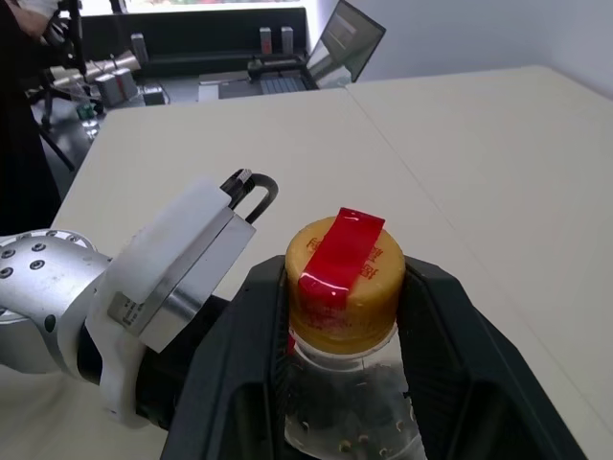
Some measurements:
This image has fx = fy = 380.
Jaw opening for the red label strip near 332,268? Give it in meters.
about 0.01 meters

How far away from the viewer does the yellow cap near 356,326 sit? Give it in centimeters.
about 8 centimeters

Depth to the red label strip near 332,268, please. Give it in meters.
about 0.08 meters

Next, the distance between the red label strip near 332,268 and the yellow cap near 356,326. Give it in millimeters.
about 14 millimeters

